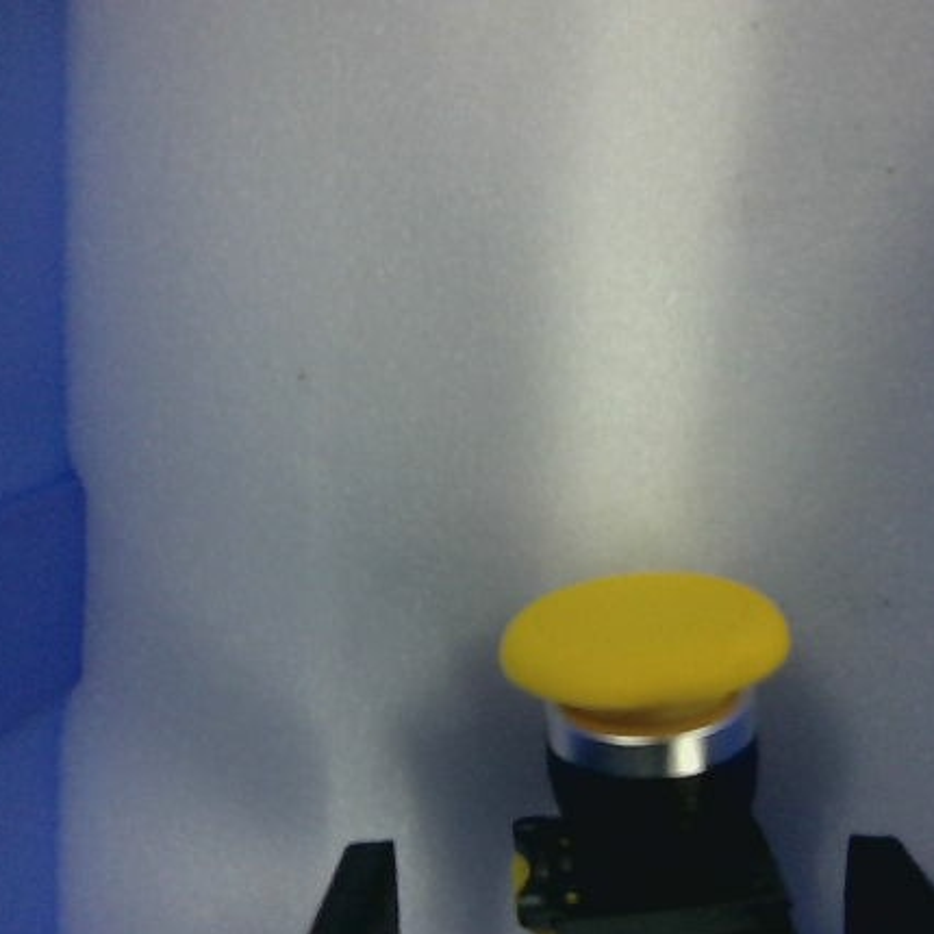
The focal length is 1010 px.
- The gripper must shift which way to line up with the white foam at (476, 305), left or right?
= left
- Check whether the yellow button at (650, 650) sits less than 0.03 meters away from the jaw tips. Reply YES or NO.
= NO
